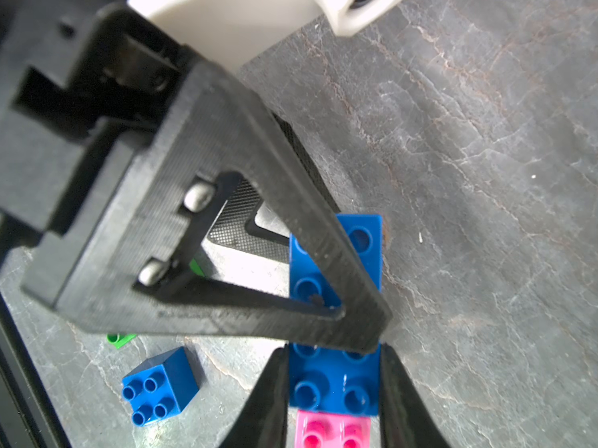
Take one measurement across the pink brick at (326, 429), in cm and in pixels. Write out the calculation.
Real size ≈ 2.6 cm
Endpoints: (296, 428), (370, 432)
Size in the image = √((370 - 296)² + (432 - 428)²) = 74 px
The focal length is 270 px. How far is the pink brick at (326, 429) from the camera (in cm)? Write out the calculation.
Depth = focal length × real size / size in the image = 270 × 2.6 / 74 = 9.5 cm
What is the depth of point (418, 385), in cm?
17.0
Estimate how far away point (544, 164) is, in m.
0.156
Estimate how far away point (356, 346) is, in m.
0.083
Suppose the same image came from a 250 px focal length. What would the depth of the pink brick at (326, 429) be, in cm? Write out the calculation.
Depth = focal length × real size / size in the image = 250 × 2.6 / 74 = 8.8 cm
